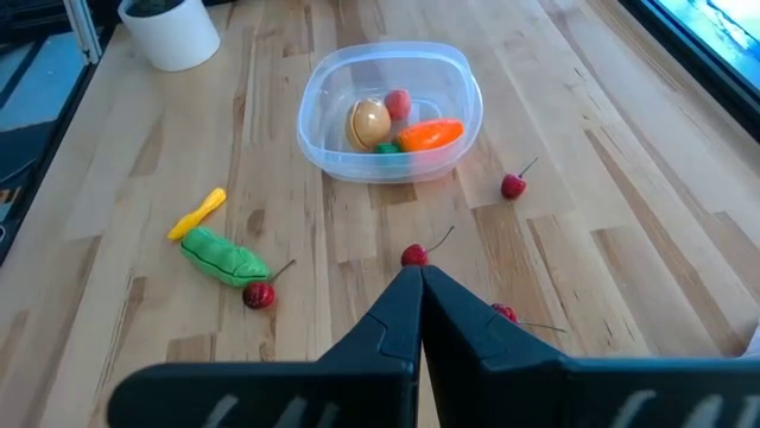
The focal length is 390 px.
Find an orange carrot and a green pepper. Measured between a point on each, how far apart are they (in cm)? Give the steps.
Orange carrot: at (431, 134), depth: about 35.9 cm
Green pepper: at (226, 260), depth: about 31.5 cm
Difference across the image: about 20.6 cm
Depth difference = 35.9 - 31.5 = 4.4 cm
Distance = sqrt(difference across the image^2 + depth difference^2) = sqrt(20.6^2 + 4.4^2) = 21.1 cm
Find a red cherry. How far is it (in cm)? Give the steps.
Location: (397, 99)
Edge pixels: (397, 89), (397, 119)
Apparent span = 119 - 89 = 30 px
Actual span: about 3.0 cm
Distance from the camera = focal length * actual span / apparent span = 390 * 3.0 / 30 = 39.0 cm
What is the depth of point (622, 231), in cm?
32.5
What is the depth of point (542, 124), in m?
0.405
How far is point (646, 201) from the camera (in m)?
0.339
